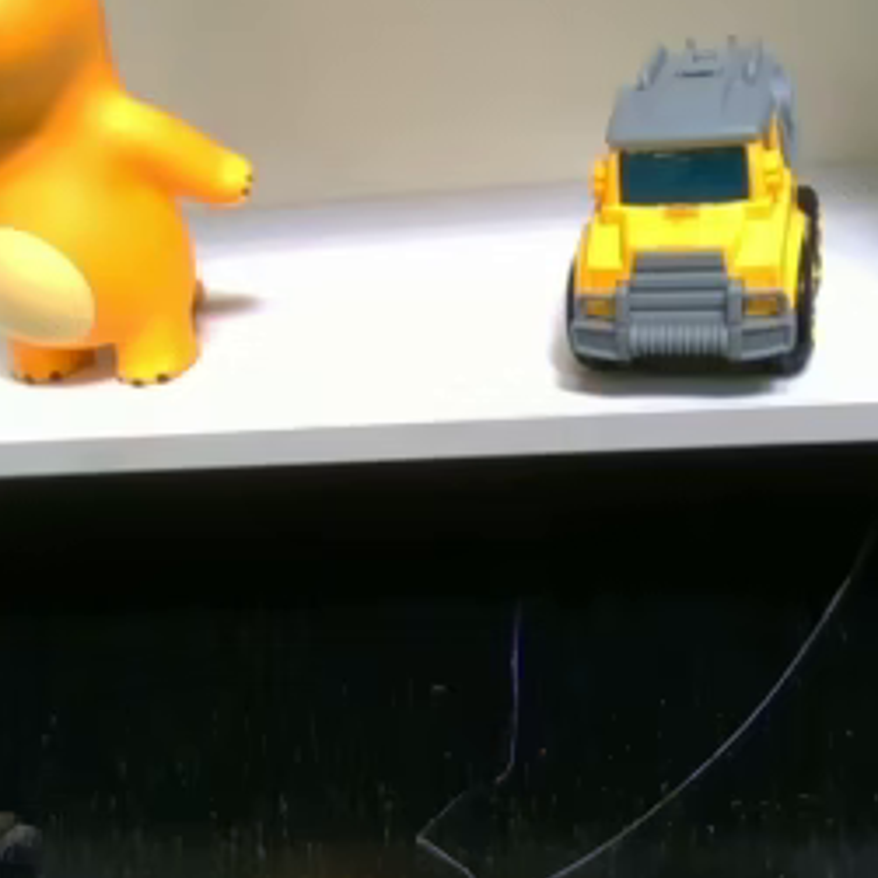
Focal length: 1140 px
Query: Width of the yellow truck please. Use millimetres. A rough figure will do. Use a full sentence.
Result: From the image, the width of the yellow truck is estimated at 64 mm.
